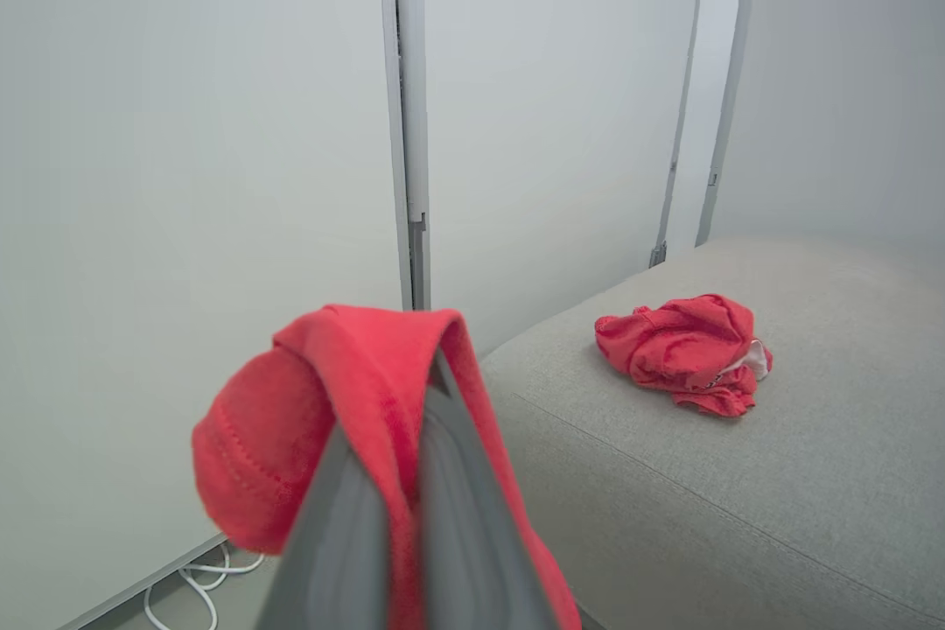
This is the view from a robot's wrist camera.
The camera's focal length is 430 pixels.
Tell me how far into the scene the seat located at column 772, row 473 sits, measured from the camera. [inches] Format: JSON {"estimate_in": 14.8}
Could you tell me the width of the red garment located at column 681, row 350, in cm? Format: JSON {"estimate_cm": 15.8}
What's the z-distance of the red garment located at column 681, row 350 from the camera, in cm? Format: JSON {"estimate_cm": 45.2}
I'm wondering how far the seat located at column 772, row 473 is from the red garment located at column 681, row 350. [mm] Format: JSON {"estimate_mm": 135}
